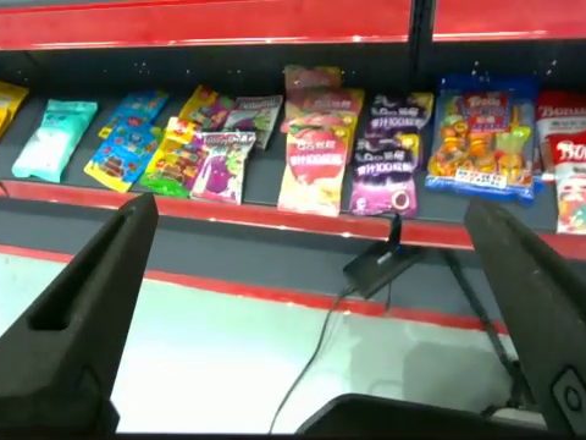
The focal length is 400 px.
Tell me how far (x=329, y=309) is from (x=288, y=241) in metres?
0.215

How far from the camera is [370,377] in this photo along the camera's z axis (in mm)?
997

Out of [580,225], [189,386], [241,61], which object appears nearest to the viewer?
[580,225]

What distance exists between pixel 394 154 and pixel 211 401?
0.817 meters

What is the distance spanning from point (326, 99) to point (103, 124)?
512mm

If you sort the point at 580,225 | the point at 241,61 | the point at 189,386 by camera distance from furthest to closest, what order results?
1. the point at 189,386
2. the point at 241,61
3. the point at 580,225

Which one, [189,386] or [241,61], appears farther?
[189,386]

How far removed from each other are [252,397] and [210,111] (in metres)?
0.734

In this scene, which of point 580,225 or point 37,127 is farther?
point 37,127

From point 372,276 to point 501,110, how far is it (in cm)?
48.5

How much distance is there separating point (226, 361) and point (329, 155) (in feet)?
2.254

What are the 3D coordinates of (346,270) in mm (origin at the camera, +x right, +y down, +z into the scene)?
(135, 131, 1020)

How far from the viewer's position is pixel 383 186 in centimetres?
67.7

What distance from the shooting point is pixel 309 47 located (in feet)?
2.506

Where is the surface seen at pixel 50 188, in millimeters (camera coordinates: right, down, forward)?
(-532, -68, 855)

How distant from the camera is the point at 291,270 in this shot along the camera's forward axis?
1.077m

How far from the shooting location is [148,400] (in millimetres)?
1113

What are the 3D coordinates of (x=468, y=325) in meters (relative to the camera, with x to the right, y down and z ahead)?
(0.421, 0.255, 0.961)

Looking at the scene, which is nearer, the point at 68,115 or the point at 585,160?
the point at 585,160

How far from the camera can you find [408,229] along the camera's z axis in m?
0.669

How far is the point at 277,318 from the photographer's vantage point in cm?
110.3

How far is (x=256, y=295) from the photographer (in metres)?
1.120

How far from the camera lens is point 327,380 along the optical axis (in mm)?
1019
